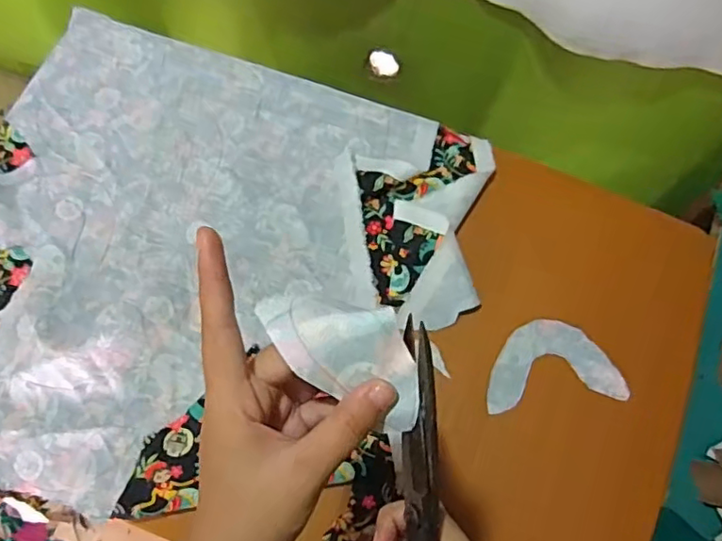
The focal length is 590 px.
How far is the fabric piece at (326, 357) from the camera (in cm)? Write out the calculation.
Opposite edges: (256, 306), (418, 410)
Physical size ≈ 8.5 cm
Apparent size = √((418 - 256)² + (410 - 306)²) = 193 px
Depth = focal length × physical size / apparent size = 590 × 8.5 / 193 = 26.0 cm
